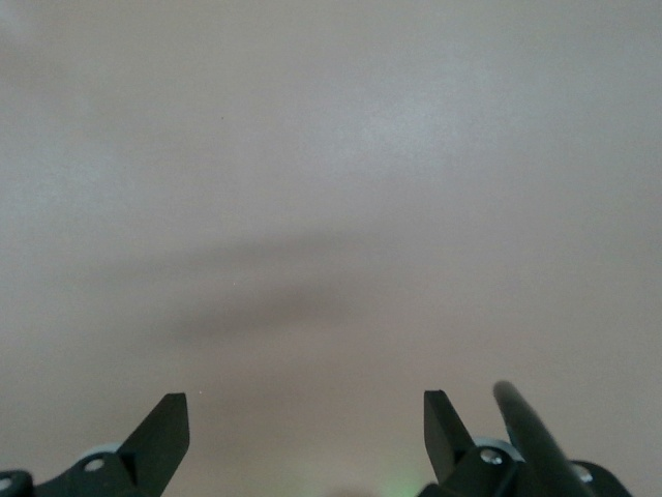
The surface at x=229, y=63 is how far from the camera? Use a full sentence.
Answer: From the lens, the surface at x=229, y=63 is about 582 millimeters away.
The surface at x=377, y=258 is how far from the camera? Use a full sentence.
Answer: From the lens, the surface at x=377, y=258 is about 627 millimeters away.
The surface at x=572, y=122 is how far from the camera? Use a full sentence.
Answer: From the lens, the surface at x=572, y=122 is about 584 millimeters away.
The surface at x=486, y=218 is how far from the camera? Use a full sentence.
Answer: From the lens, the surface at x=486, y=218 is about 613 millimeters away.
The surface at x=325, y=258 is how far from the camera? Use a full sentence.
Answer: From the lens, the surface at x=325, y=258 is about 628 millimeters away.
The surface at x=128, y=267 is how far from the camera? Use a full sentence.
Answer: From the lens, the surface at x=128, y=267 is about 636 millimeters away.
